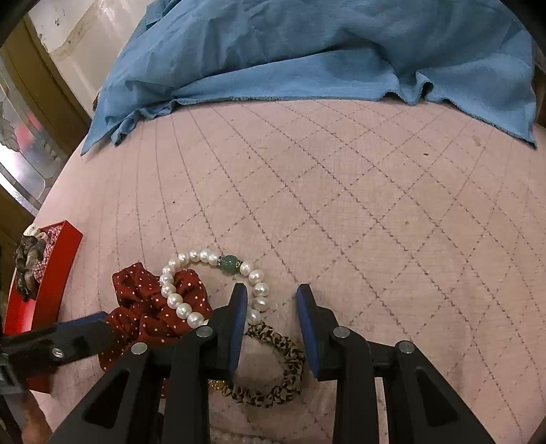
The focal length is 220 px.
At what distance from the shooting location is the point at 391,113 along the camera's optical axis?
195mm

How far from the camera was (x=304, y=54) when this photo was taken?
0.816 feet

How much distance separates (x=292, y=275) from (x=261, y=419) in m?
0.09

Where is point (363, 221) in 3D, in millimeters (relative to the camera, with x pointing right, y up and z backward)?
(60, 1, -136)

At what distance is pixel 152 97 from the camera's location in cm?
36.0

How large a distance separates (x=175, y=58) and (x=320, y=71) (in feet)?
0.81

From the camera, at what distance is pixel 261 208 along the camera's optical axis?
0.531 feet

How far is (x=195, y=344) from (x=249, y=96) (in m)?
0.30

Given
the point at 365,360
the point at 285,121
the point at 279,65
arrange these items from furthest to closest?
the point at 279,65 → the point at 285,121 → the point at 365,360

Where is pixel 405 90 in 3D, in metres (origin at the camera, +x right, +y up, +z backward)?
(0.168, 0.169, -0.203)

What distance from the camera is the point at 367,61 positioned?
0.744 feet

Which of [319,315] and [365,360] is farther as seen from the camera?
[319,315]

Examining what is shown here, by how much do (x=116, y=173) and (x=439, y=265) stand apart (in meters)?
0.41

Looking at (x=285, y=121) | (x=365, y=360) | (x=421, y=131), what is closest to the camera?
(x=365, y=360)

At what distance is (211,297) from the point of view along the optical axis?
0.13 meters

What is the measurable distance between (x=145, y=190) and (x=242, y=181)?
0.12 m

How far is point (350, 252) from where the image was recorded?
12.8 cm

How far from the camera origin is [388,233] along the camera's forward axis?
12.7cm

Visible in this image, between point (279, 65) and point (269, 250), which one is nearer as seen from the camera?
point (269, 250)

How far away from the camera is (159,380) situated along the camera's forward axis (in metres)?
0.06

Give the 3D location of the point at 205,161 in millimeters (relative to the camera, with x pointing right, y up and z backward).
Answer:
(-70, 63, -215)

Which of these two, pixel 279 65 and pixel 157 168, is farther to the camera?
pixel 279 65

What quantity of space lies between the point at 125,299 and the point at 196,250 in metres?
0.06
